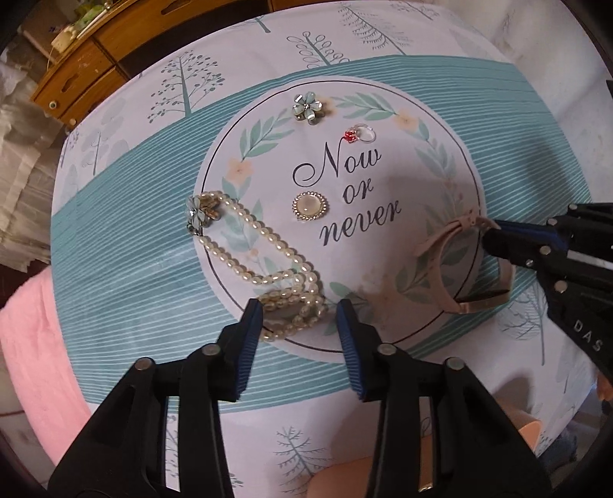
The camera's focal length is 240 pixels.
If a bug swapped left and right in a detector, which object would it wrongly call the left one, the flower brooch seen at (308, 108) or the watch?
The watch.
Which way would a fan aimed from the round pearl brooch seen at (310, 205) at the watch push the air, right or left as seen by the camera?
Right.
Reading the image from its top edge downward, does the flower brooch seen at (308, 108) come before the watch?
Yes.
